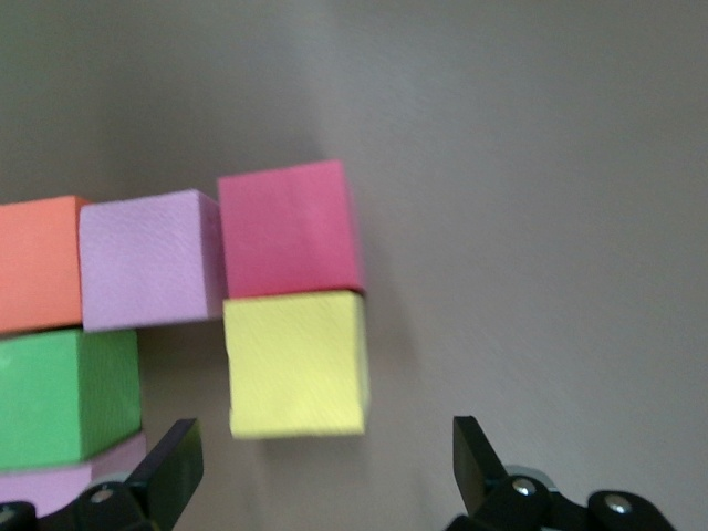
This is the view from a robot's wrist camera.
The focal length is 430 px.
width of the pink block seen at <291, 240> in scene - 60 millimeters
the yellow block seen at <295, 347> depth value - 182 millimeters
